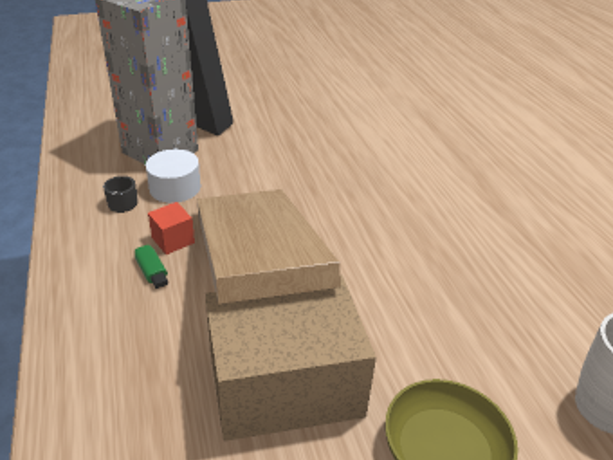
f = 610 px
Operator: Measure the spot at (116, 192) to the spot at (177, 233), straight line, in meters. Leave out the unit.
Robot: 0.11
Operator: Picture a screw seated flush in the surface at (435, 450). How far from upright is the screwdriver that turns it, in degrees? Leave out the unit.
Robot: 0
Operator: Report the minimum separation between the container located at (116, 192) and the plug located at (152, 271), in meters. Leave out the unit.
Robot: 0.07
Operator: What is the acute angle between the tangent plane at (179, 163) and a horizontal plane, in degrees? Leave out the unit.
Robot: 0
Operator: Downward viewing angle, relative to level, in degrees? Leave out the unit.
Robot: 39
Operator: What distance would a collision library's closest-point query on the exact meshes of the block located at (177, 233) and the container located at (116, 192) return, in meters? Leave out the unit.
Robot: 0.05
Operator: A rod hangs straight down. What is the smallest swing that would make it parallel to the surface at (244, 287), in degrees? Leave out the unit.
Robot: 21
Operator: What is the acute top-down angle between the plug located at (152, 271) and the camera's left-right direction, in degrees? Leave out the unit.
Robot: 59
